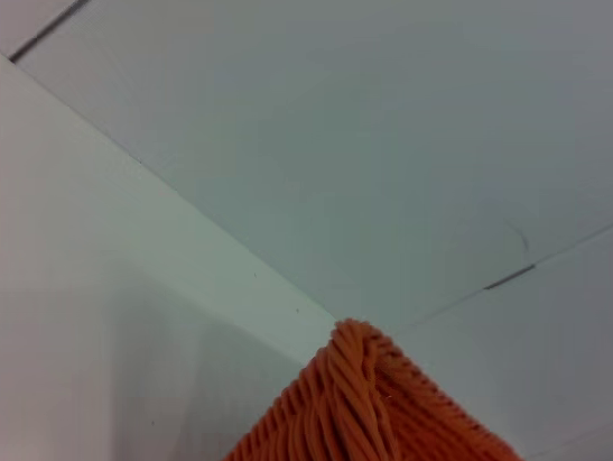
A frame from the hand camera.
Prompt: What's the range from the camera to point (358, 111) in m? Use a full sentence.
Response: Point (358, 111) lies at roughly 0.432 m from the camera.

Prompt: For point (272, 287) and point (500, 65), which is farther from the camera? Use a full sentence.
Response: Looking at point (272, 287) and point (500, 65), the one further back is point (272, 287).

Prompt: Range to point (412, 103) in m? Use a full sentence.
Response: Point (412, 103) appears at a camera distance of 0.434 m.

